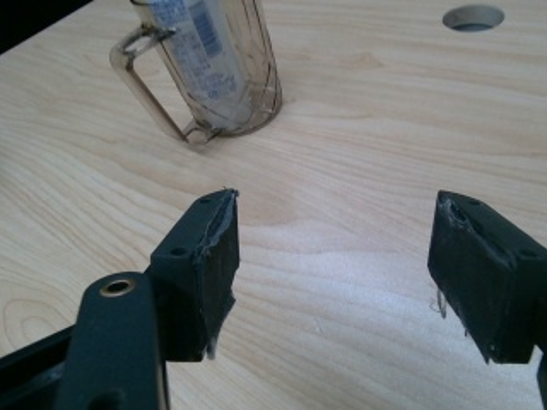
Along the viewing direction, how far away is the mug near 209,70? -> 0.237 m
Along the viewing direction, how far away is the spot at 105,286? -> 0.069 m
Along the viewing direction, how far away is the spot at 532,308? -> 0.067 m
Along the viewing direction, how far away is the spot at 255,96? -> 0.260 m
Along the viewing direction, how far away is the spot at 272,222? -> 0.218 m
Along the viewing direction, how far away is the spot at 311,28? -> 0.363 m
